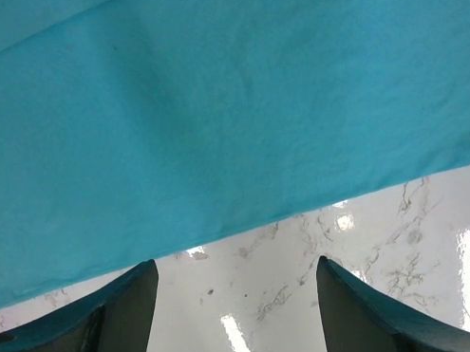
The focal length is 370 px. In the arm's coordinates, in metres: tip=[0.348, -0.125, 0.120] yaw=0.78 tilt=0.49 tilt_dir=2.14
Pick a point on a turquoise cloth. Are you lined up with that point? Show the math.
Turquoise cloth: pixel (156, 125)
Going straight down, the gripper lands at: (219, 187)
Offset right in the picture ≈ -0.038 m
Offset up in the picture ≈ 0.042 m
Picture right, in the arm's axes = (cos(yaw), sin(yaw)) = (cos(0.78), sin(0.78)) = (0.711, 0.703)
Picture up, in the arm's axes = (-sin(yaw), cos(yaw)) = (-0.703, 0.711)
Move = offset right × picture right + offset up × picture up = -0.038 × (0.711, 0.703) + 0.042 × (-0.703, 0.711) = (-0.057, 0.003) m
Target = tip + move = (0.348, -0.125) + (-0.057, 0.003) = (0.291, -0.122) m
Length of the move = √((-0.057)² + 0.003²) = 0.057 m
Lined up (within 0.02 m)? 0.057 ≥ 0.02, so no
